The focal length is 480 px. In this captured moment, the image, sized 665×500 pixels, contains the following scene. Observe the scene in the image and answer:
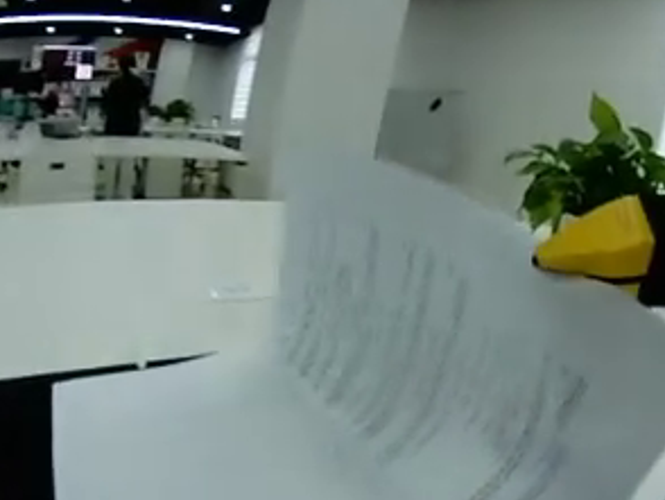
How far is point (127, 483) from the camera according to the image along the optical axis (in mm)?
227

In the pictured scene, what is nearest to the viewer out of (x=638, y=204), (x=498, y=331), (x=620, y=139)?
(x=638, y=204)

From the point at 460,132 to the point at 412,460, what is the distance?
336.5 cm

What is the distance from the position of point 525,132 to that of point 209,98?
529.1 centimetres

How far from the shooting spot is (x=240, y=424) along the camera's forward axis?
0.955ft

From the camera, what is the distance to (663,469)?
278 mm

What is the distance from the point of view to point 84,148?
2215 mm

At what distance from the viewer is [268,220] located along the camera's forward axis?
0.93 m

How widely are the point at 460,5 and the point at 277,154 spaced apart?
2058mm

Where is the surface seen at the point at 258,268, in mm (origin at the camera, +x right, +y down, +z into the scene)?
(-99, 22, 634)

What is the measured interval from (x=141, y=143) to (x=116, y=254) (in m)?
2.40

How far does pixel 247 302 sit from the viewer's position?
516mm

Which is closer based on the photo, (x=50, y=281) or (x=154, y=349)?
(x=154, y=349)

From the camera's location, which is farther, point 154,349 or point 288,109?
point 288,109

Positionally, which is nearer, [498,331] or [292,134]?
[498,331]

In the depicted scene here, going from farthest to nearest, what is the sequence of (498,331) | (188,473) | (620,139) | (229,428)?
(620,139) → (229,428) → (188,473) → (498,331)

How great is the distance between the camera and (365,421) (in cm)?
29.2

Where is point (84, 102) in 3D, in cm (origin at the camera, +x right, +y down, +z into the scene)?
(-260.7, -159.5, 431.1)

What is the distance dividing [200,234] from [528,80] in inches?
110.90

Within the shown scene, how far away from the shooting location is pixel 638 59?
2.18 metres

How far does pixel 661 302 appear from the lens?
161 mm

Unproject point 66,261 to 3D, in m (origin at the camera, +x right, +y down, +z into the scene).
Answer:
(-0.365, 0.000, 0.577)

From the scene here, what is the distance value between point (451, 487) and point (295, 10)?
117.99 inches
